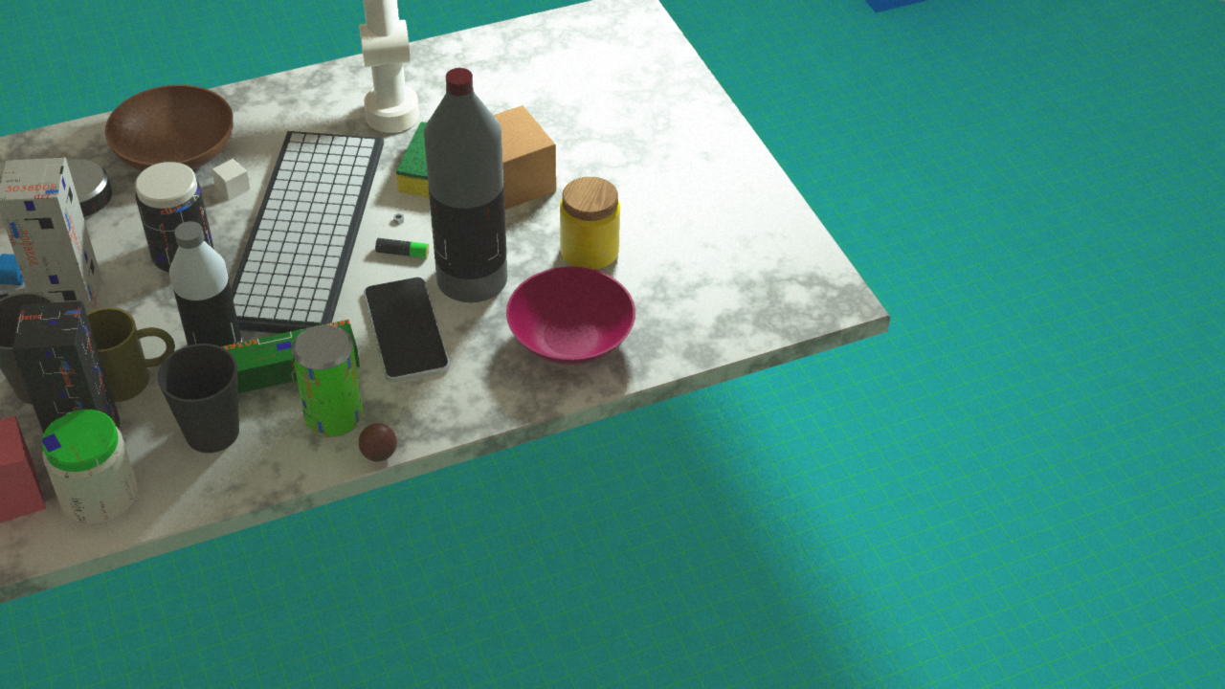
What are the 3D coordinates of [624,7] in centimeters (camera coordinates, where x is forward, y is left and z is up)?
(241.3, -1.8, 49.9)

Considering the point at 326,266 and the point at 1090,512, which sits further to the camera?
the point at 1090,512

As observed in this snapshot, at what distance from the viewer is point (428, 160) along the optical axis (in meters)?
1.86

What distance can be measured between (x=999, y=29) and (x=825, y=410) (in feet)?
4.25

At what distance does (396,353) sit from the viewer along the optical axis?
192.1cm

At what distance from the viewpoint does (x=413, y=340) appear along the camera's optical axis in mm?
1936

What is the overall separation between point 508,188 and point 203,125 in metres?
0.44

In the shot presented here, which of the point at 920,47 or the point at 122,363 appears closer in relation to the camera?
the point at 122,363

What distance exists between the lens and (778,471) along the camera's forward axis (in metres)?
2.92

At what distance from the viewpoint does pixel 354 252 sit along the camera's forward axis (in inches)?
80.66

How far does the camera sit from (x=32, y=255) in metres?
1.88

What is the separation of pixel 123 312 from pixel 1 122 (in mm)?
1912

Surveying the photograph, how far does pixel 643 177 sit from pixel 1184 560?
1288 millimetres

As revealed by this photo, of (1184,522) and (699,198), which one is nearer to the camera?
(699,198)

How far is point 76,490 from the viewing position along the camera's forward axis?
5.597ft

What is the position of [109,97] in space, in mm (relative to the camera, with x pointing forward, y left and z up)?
(3611, 1112, 547)

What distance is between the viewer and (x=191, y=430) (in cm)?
178.9

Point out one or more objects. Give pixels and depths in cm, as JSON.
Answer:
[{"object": "can", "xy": [327, 380], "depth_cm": 176.9}, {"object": "plug", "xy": [10, 270], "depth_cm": 198.2}]
